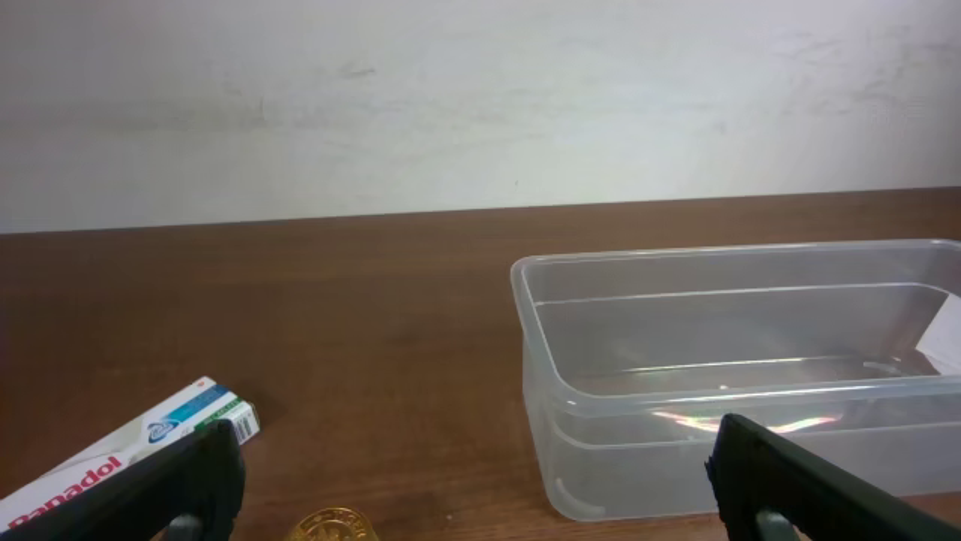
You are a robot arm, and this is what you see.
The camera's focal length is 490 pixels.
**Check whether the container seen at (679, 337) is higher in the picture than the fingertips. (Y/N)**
Y

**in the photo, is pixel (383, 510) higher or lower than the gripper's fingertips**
lower

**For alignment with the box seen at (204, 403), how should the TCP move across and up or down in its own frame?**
left 17.3 cm and down 13.5 cm

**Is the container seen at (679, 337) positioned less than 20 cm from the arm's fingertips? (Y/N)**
N

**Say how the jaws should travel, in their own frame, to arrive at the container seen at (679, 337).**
right 14.1 cm, down 12.3 cm and forward 22.1 cm

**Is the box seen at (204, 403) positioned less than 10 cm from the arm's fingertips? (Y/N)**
N

